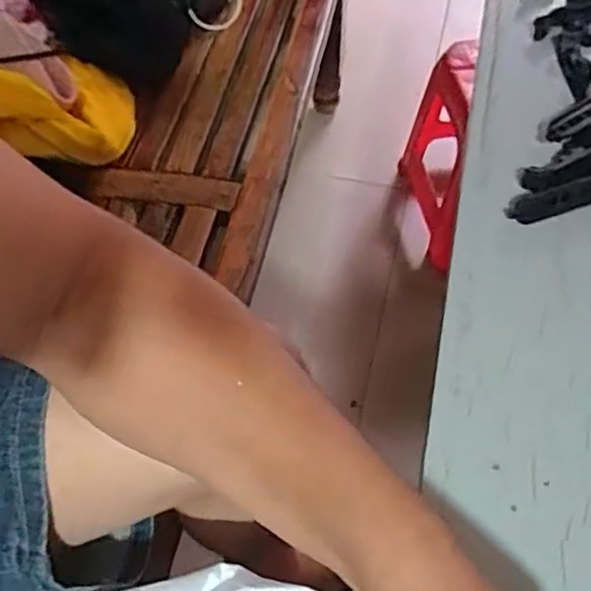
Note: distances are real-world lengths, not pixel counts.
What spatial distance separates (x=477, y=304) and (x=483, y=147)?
144 mm

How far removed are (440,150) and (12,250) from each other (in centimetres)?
101.8

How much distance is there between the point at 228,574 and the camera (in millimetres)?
418

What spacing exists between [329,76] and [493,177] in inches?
33.82

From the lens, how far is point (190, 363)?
0.985 ft

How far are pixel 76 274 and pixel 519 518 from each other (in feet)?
0.813

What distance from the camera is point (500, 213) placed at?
0.446 m

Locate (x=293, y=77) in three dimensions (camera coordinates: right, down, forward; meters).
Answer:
(0.001, -0.282, 0.938)

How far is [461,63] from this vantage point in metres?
1.038

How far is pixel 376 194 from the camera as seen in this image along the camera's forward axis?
4.016 feet

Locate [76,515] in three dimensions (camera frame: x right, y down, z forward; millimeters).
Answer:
(-136, 138, 413)

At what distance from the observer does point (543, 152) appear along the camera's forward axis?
0.473 m

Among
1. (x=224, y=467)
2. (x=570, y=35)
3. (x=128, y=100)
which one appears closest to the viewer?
(x=224, y=467)

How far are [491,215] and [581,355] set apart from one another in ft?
0.374

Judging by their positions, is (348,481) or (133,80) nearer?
(348,481)

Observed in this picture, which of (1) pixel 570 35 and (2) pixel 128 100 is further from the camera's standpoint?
(2) pixel 128 100

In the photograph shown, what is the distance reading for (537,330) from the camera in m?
0.390

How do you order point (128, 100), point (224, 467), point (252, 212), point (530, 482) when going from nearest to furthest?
1. point (224, 467)
2. point (530, 482)
3. point (252, 212)
4. point (128, 100)

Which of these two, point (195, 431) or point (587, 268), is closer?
point (195, 431)

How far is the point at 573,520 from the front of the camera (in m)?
0.322

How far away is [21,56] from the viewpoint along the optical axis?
80.8cm

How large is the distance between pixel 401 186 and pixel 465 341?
863mm

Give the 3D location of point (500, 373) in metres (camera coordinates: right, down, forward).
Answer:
(0.118, 0.045, 0.375)
